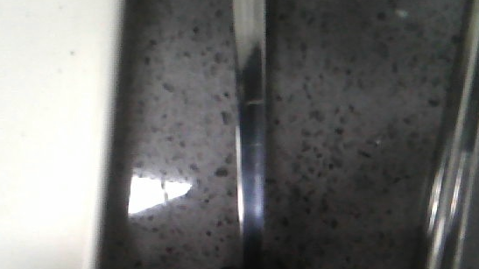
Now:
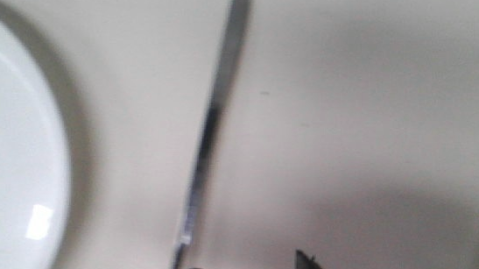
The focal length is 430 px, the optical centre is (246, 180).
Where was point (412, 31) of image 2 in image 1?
out of view
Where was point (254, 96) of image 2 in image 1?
out of view
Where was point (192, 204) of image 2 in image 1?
out of view
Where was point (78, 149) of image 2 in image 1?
out of view
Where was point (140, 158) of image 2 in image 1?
out of view
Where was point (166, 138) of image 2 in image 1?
out of view
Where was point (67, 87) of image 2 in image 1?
out of view
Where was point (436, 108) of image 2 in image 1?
out of view
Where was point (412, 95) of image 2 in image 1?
out of view
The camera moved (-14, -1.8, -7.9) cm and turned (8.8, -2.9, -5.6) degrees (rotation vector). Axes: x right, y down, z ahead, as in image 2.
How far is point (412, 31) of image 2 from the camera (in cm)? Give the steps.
In image 1: out of view, so can't triangulate
Depth: about 19.5 cm
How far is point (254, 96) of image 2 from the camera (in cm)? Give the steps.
In image 1: out of view, so can't triangulate
Depth: about 20.0 cm
